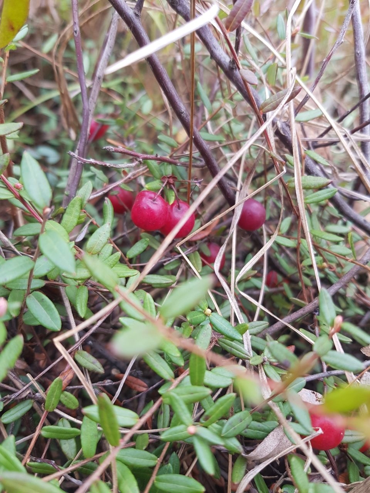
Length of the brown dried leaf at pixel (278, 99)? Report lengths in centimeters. 1.7
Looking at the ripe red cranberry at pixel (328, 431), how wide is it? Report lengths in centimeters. 1.2
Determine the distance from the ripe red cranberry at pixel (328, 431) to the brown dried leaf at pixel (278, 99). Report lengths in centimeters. 11.5
